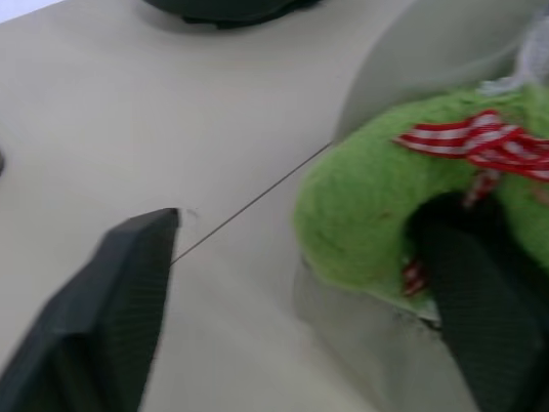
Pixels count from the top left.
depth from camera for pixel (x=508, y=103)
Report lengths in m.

0.069 meters

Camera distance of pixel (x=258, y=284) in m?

0.205 meters

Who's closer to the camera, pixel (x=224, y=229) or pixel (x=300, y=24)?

pixel (x=224, y=229)

